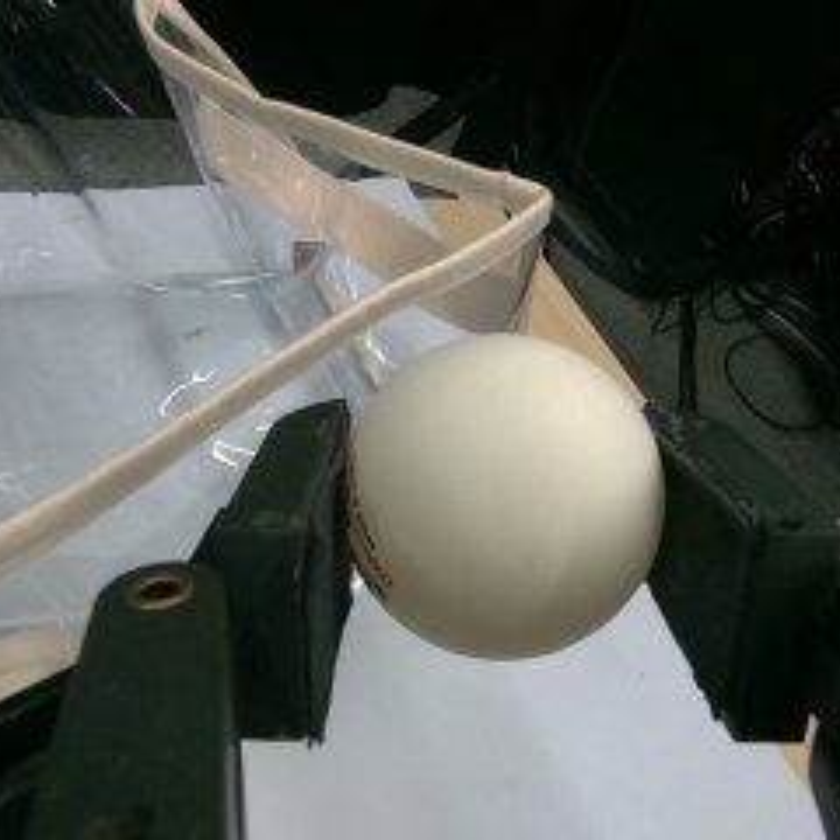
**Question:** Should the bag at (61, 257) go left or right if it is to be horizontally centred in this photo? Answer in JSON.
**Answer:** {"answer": "right"}

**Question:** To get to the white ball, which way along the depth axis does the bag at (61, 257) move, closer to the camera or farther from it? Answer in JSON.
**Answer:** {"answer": "closer"}

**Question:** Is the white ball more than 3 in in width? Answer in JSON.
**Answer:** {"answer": false}

